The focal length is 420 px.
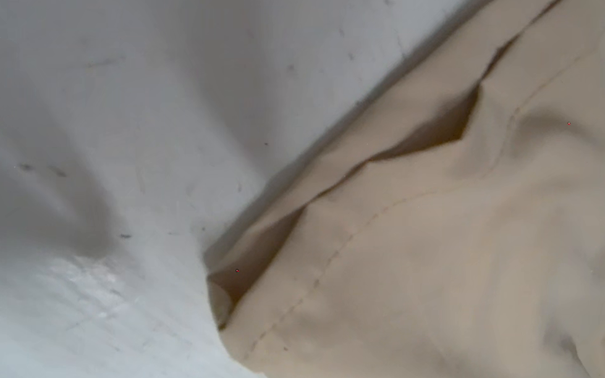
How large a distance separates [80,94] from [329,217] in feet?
0.271

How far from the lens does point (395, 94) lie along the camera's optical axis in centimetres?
12.8

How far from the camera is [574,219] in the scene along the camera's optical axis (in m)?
0.219

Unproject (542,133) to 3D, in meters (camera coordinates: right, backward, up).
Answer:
(0.091, -0.177, 0.021)

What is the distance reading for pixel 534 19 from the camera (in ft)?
0.485

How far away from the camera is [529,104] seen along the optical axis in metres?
0.163

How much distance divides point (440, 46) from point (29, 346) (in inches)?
5.57

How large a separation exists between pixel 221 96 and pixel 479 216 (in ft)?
0.394

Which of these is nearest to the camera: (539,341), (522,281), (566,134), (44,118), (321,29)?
(44,118)

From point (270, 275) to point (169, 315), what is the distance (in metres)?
0.033

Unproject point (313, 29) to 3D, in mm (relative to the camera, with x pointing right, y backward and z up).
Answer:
(2, -106, 38)

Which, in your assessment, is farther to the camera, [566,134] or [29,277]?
[566,134]

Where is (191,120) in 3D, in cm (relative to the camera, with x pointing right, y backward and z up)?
(-2.8, -9.9, 1.6)

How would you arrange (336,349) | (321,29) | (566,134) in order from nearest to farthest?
(321,29) < (336,349) < (566,134)

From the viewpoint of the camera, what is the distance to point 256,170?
0.117 m

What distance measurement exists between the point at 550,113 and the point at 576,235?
86 mm

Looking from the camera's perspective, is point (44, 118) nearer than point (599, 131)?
Yes

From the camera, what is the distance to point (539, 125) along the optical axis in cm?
17.4

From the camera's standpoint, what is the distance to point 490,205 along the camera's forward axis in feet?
0.577

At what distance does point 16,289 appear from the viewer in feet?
0.309

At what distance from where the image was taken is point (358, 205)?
141 mm

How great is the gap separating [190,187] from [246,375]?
3.23 inches
